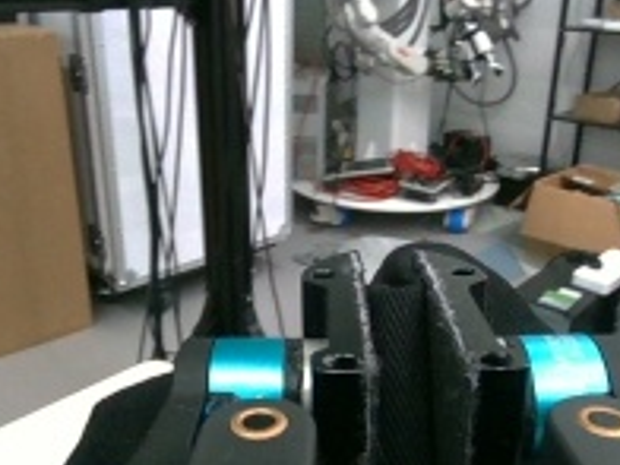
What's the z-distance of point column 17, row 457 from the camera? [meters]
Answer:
Roughly 0.628 meters from the viewpoint.
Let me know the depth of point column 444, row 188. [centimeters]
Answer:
303.8 centimeters, roughly.
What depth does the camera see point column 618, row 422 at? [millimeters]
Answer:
It's about 67 millimeters away.
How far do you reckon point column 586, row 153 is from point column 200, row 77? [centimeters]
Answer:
245.1 centimeters
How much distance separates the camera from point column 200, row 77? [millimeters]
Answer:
Roughly 1381 millimeters from the viewpoint.
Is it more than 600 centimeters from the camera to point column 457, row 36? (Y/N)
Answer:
N
